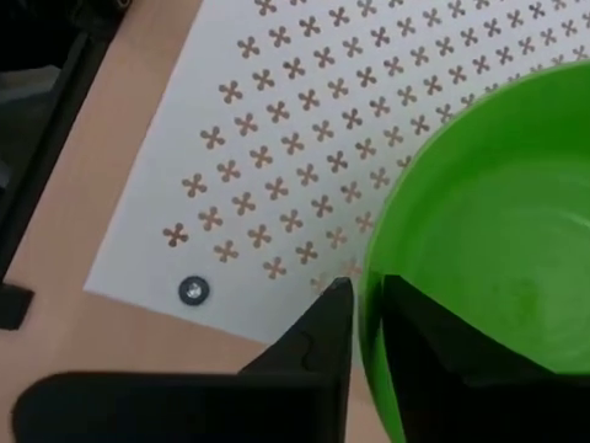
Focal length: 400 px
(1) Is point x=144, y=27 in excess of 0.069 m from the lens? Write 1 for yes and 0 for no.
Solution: 1
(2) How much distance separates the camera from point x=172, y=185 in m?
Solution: ~0.140 m
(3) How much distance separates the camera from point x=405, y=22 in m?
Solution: ~0.138 m
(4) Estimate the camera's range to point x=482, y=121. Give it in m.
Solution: ~0.099 m
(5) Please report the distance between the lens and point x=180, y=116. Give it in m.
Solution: ~0.140 m
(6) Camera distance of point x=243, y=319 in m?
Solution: ~0.142 m
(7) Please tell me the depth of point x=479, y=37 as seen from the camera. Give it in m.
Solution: ~0.143 m
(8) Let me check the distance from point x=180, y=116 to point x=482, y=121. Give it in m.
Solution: ~0.098 m
